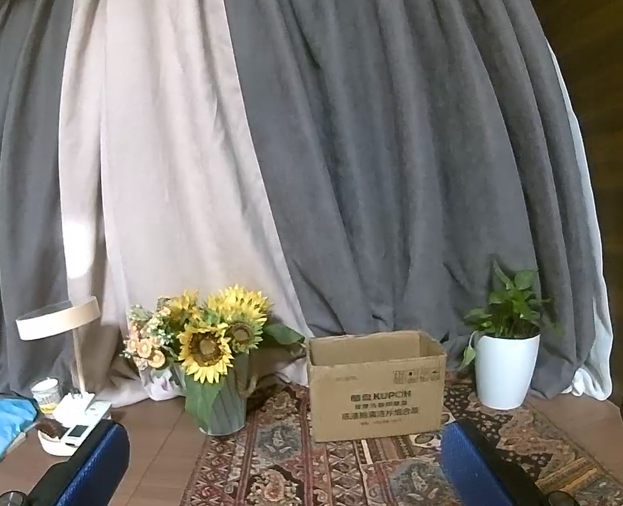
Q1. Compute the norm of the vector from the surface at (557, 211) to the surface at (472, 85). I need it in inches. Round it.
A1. The distance is about 11 in.

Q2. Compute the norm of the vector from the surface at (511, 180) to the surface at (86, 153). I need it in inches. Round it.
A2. The distance is about 35 in.

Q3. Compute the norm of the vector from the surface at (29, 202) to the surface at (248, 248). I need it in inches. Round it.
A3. The distance is about 21 in.

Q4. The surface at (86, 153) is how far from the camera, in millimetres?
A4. Depth: 712 mm.

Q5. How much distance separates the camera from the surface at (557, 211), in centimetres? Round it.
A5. Estimated at 61 cm.

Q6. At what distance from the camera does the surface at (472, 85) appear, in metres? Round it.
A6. Around 0.66 m.

